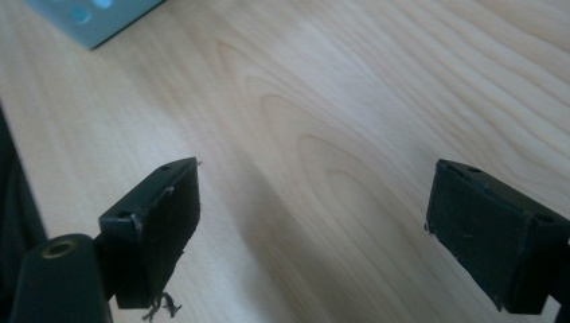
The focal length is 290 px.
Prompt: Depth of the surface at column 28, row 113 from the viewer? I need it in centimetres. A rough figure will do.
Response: 17 centimetres

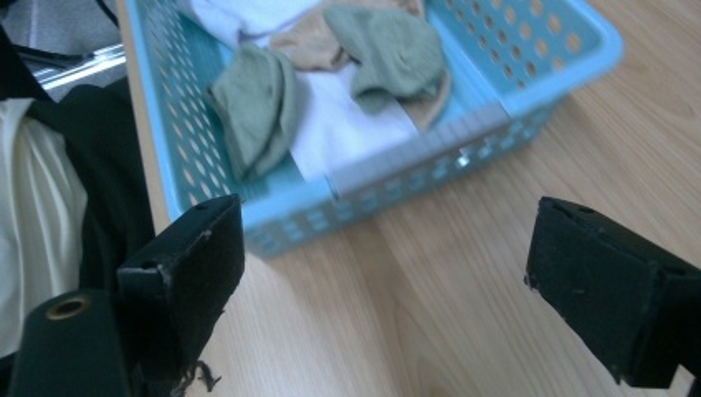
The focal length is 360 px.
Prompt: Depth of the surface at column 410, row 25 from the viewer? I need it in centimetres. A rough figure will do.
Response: 23 centimetres

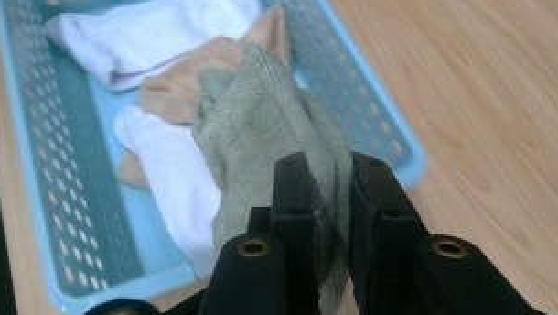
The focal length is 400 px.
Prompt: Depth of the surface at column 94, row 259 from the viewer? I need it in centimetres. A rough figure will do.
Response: 24 centimetres

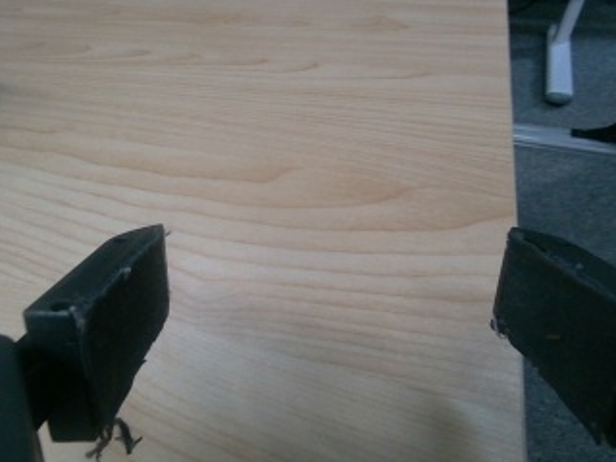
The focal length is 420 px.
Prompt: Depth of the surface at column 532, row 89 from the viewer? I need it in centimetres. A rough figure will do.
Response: 133 centimetres

